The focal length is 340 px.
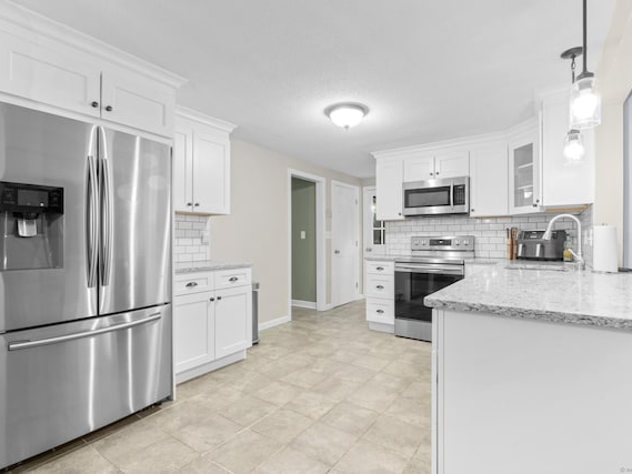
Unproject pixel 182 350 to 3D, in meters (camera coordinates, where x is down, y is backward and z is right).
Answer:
(0.86, -2.63, -1.01)

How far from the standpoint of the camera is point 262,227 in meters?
4.21

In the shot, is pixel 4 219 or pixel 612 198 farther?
pixel 612 198

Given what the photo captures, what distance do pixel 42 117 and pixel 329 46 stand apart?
1587 mm

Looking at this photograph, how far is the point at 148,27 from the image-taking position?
6.21ft

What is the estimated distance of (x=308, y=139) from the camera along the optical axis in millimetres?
3880

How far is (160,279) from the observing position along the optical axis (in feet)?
7.53

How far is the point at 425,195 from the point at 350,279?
226 centimetres

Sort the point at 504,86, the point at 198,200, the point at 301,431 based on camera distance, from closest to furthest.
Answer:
the point at 301,431, the point at 504,86, the point at 198,200

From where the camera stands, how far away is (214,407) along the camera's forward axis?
2320 millimetres

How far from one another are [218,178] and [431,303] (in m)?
2.61

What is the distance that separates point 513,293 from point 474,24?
57.4 inches

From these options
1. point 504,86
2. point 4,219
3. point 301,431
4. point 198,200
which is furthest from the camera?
point 198,200

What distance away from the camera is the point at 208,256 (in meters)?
3.56

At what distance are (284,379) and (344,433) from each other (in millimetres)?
872

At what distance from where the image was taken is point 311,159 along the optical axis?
4.82m

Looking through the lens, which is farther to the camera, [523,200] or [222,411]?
[523,200]

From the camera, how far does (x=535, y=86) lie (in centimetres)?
253

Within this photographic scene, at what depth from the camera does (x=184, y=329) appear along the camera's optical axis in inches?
104

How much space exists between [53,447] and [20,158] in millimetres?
1504

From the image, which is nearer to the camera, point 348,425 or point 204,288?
point 348,425

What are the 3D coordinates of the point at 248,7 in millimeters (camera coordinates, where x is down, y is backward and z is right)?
(-1154, -1732, -338)

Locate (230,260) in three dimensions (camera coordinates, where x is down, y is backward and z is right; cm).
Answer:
(26, -378, -93)
